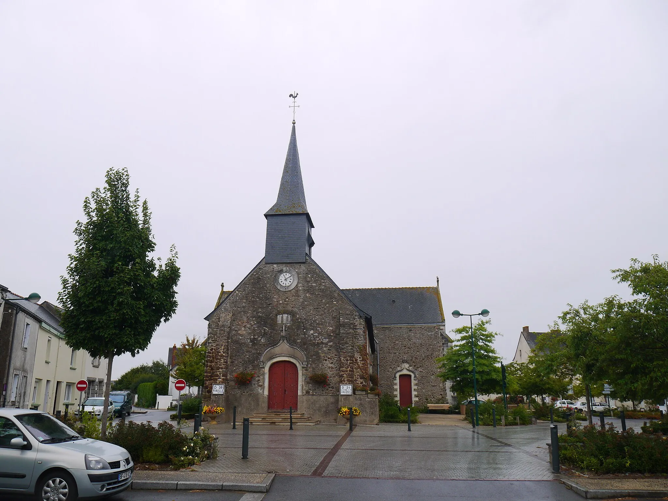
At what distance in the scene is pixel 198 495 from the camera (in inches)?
314

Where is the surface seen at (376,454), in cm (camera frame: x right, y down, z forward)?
(104, 493, 1220)

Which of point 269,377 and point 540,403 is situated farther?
point 540,403

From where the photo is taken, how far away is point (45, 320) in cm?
2544

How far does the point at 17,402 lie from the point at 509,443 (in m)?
20.3

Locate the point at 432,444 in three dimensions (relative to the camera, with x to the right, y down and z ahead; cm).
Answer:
(281, 552, 1434)

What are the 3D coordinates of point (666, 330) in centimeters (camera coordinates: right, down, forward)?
(580, 140, 881)

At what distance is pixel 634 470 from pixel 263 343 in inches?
668

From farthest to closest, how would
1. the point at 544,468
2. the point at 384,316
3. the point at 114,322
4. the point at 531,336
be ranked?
the point at 531,336 > the point at 384,316 > the point at 114,322 > the point at 544,468

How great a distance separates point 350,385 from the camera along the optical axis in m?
22.3

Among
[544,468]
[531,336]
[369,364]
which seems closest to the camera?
[544,468]

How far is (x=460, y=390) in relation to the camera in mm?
27406

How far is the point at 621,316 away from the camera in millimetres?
9352

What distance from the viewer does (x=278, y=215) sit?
25672 mm

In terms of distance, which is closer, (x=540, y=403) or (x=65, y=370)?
(x=65, y=370)

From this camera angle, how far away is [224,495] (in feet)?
26.0

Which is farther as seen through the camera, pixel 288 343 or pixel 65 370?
pixel 65 370

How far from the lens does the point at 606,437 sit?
1003cm

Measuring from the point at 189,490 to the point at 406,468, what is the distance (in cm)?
436

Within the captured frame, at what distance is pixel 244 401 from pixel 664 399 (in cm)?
1710

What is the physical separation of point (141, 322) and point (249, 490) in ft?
19.0

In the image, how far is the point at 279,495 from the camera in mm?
7988

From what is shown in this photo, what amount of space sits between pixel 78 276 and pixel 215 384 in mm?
11836
